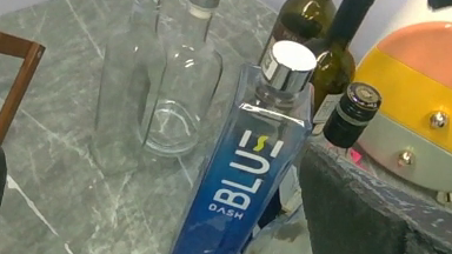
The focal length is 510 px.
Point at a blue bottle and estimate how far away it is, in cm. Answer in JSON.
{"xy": [266, 127], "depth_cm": 37.2}
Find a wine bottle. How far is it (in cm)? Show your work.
Pixel: (328, 47)
Opposite edges: (309, 42), (351, 54)
Size in the image = √((351 - 309)² + (54 - 42)²) = 44 px
Real size ≈ 4.6 cm
Distance from the camera = focal length × real size / size in the image = 510 × 4.6 / 44 = 53.3 cm
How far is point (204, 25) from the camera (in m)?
0.56
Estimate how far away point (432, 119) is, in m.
0.63
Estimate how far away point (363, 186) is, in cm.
10.6
